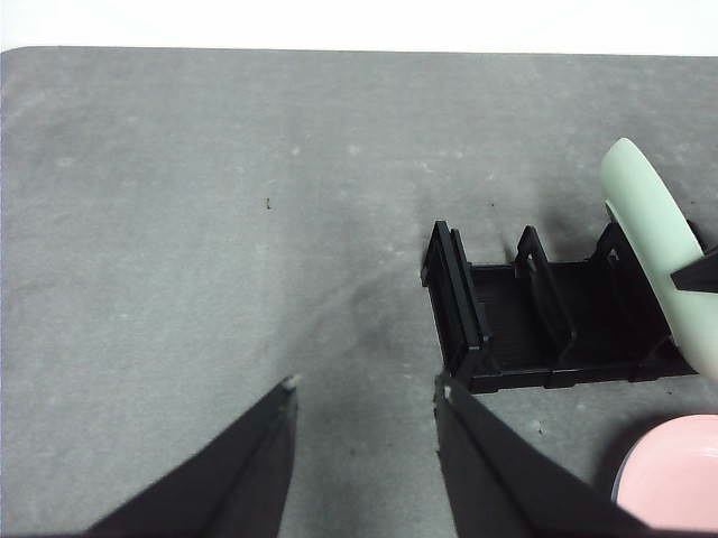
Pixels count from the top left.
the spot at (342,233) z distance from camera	50 cm
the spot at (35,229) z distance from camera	48 cm
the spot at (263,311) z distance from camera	44 cm
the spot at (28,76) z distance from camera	62 cm
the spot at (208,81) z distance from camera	64 cm
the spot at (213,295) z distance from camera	45 cm
